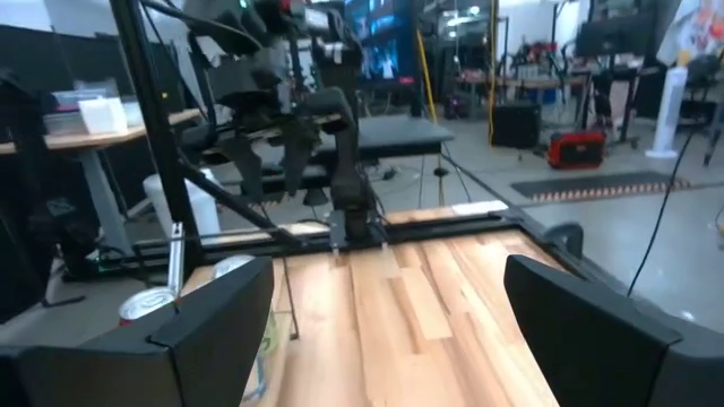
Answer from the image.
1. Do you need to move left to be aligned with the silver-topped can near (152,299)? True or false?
true
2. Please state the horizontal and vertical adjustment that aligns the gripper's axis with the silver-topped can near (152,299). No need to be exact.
You'd move 0.23 metres left and 0.17 metres down.
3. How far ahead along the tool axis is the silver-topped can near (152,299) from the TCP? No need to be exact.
That'd be 0.23 metres.
